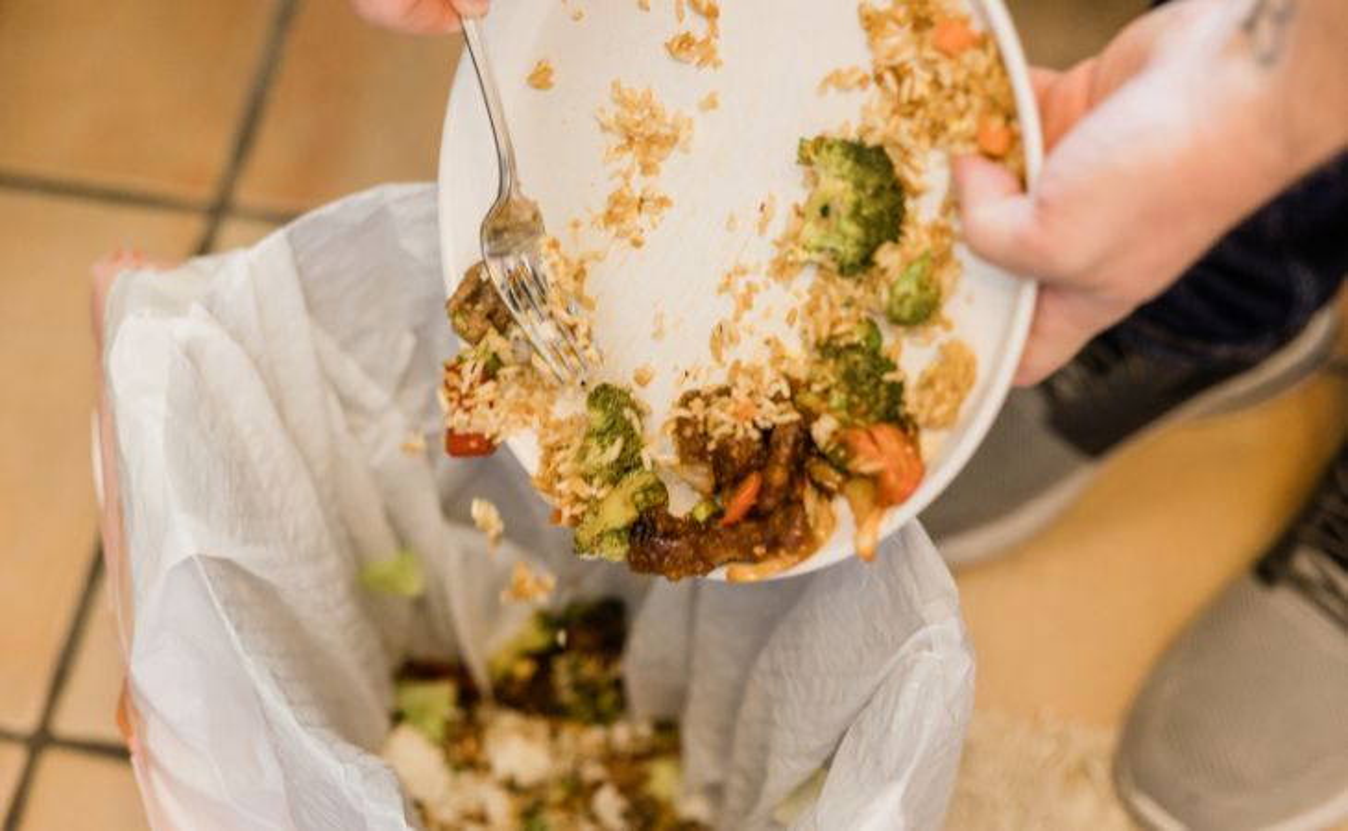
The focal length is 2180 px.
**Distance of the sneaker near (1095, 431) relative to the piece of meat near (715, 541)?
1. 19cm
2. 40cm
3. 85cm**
2

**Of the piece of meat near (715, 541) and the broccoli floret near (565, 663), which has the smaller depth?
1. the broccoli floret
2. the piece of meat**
2

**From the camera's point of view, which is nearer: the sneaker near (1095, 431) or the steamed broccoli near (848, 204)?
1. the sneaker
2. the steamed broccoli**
2

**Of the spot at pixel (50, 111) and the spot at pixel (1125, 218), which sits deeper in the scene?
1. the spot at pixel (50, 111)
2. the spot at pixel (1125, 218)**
1

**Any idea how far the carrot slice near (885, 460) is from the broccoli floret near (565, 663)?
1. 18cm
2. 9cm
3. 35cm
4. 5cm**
3

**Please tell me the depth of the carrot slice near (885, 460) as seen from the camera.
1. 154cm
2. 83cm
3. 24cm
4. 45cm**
2

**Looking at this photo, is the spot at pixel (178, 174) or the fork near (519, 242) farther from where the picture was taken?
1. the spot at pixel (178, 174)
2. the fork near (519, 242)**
1

